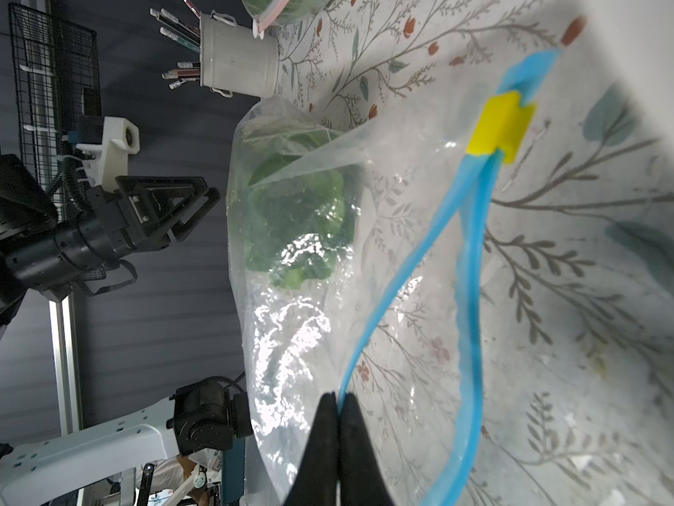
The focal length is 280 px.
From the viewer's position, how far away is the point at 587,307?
0.309ft

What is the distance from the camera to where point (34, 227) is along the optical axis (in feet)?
0.92

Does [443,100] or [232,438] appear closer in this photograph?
[443,100]

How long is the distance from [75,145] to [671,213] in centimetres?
42.7

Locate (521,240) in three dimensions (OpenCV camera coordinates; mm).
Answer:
(75, -5, 114)

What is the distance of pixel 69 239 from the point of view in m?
0.28

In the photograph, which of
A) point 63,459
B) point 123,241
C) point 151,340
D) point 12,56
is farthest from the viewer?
point 151,340

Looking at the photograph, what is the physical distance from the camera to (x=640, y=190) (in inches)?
3.22

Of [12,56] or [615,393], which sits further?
[12,56]

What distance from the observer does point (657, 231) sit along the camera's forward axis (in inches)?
3.12

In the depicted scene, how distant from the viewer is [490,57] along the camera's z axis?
125 millimetres

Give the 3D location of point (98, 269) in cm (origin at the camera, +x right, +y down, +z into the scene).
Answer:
(-25.0, 1.6, 30.2)

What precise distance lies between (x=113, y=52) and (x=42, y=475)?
634mm

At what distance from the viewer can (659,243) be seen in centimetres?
7.9

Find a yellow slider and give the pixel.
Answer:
(501,127)

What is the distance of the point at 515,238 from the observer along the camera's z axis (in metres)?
0.12

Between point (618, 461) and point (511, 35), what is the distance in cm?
14.9

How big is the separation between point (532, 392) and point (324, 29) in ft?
1.10
